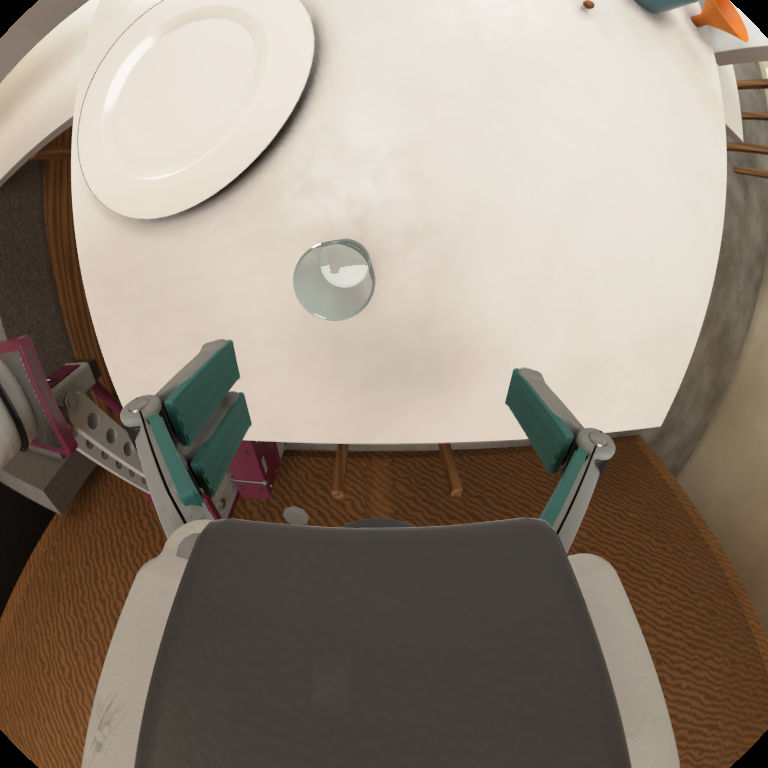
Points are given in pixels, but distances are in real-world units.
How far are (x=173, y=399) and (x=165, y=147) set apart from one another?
327mm

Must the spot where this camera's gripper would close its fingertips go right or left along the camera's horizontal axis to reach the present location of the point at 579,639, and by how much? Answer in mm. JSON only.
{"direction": "right", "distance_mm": 16}

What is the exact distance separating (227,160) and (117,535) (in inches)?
54.91

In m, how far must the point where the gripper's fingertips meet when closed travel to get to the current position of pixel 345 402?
0.247

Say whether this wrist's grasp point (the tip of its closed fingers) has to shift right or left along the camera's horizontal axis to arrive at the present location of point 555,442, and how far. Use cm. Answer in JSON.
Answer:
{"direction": "right", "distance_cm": 6.3}

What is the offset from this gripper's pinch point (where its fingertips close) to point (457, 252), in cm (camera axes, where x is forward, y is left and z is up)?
(15.4, -7.7, 13.2)

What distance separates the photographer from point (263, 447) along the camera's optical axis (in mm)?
955

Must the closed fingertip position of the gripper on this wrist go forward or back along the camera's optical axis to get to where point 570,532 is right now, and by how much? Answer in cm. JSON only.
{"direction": "back", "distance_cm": 7.1}

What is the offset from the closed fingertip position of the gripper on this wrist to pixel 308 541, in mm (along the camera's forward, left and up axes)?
(-112, 2, -11)

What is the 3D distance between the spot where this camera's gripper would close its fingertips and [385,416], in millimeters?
258

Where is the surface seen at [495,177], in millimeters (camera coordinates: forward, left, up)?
(245, -109, 202)

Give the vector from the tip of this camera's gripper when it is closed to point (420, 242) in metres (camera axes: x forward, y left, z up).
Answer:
(0.149, -0.039, 0.138)

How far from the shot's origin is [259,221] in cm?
26.3

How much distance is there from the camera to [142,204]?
22.2cm

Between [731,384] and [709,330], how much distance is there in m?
0.764

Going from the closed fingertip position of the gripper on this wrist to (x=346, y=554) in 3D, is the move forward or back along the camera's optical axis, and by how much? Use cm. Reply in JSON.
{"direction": "back", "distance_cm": 11.3}

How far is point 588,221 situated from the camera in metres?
0.261

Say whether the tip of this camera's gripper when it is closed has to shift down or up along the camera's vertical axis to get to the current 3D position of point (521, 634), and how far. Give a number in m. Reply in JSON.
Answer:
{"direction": "down", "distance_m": 0.016}

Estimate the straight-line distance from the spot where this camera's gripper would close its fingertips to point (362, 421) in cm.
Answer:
26.3

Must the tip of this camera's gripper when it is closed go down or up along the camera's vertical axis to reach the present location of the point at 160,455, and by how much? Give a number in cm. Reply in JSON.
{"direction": "down", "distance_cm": 1.7}
